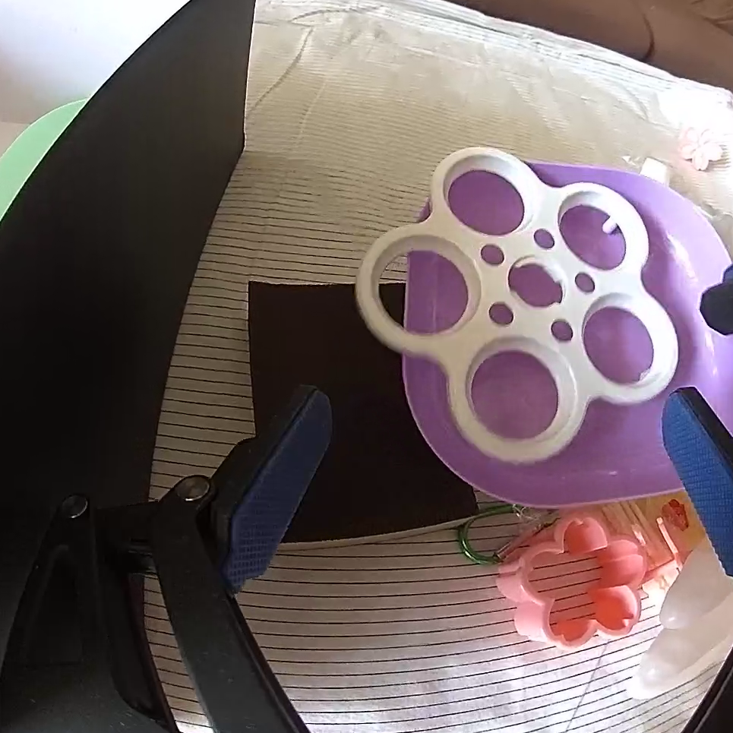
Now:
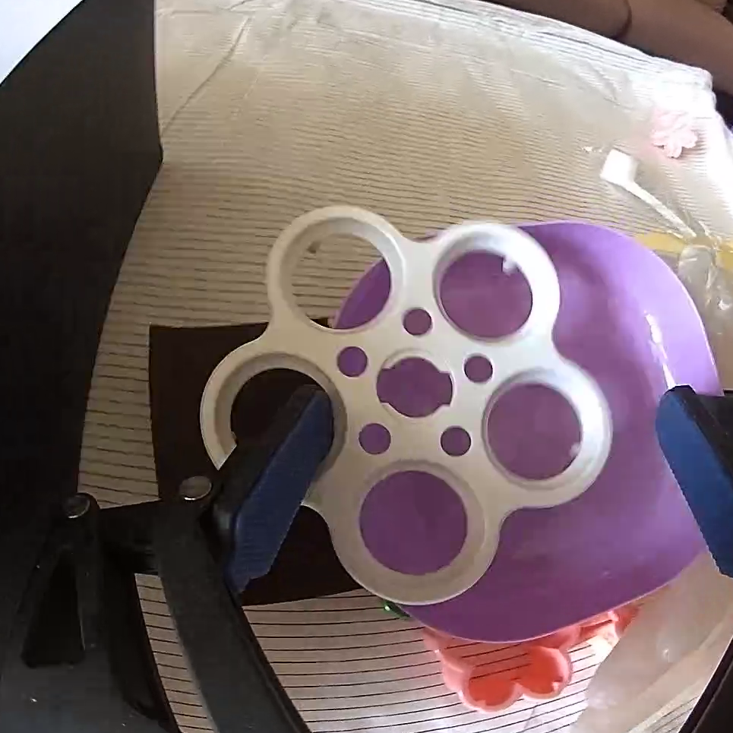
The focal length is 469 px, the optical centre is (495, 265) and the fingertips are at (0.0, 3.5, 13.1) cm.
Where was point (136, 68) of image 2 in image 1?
[235, 60]
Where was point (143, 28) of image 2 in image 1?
[245, 23]
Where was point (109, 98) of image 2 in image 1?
[210, 86]
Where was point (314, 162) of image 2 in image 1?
[385, 159]
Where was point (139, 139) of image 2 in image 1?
[229, 126]
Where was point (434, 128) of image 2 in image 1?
[488, 136]
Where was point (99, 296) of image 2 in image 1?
[187, 262]
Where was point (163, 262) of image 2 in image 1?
[248, 236]
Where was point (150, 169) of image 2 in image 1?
[233, 155]
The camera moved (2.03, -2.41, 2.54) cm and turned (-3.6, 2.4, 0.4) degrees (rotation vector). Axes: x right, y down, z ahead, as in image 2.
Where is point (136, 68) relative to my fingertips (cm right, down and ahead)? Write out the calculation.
Same point in image 1: (235, 60)
Lens distortion: too large to triangulate
Depth ≈ 13.4 cm
Right of the camera ≈ -14.4 cm
Down from the camera ≈ -7.9 cm
From the fingertips = (right, down, depth) − fingertips = (-14.4, -7.9, 13.4) − (0.0, 3.5, 13.1) = (-14.4, -11.4, 0.3) cm
Between the fingers? no
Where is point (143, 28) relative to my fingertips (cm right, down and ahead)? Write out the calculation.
Same point in image 1: (245, 23)
Lens distortion: too large to triangulate
Depth ≈ 12.7 cm
Right of the camera ≈ -13.8 cm
Down from the camera ≈ -9.3 cm
From the fingertips = (right, down, depth) − fingertips = (-13.8, -9.3, 12.7) − (0.0, 3.5, 13.1) = (-13.8, -12.8, -0.4) cm
Between the fingers? no
